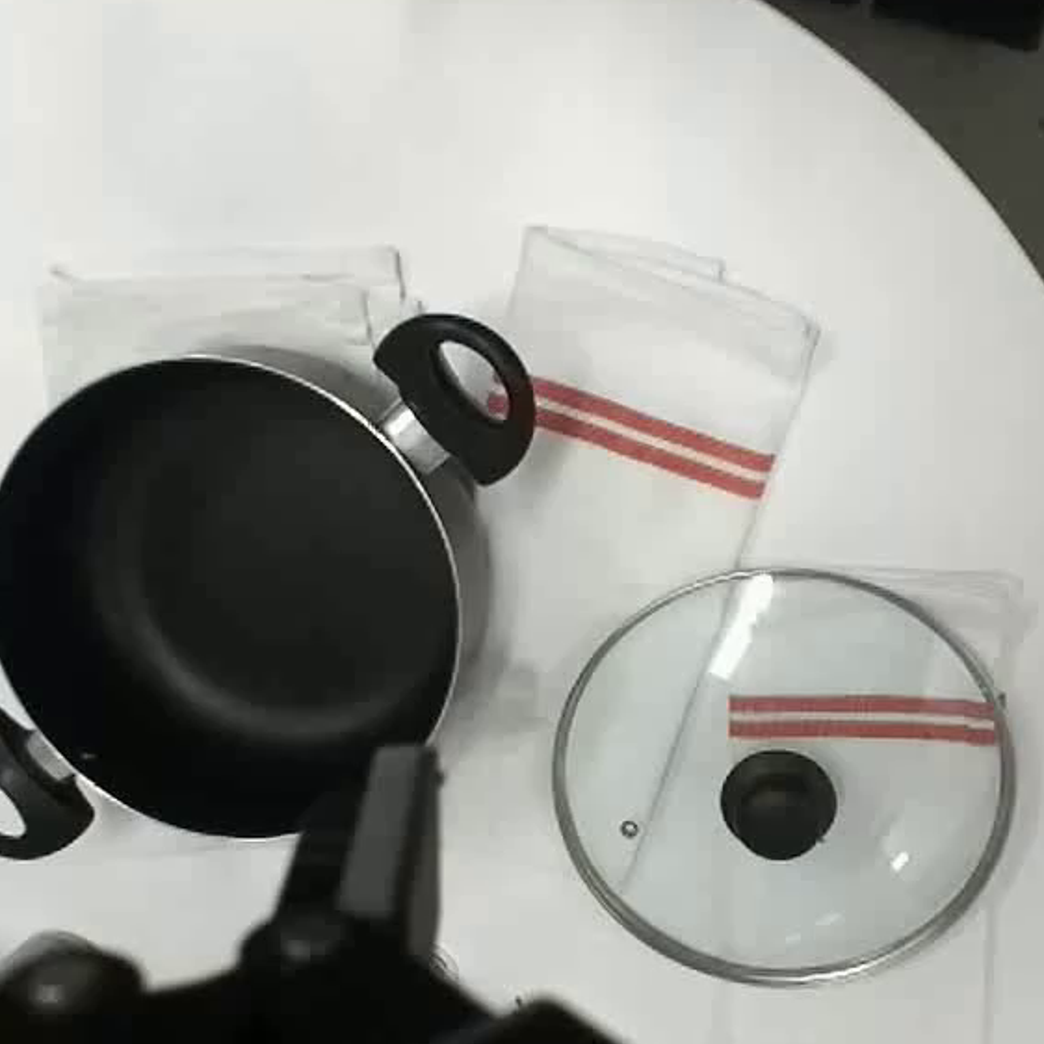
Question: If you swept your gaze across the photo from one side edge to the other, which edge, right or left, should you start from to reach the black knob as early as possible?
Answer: Right

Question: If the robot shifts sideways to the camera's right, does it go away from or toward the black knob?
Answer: Toward

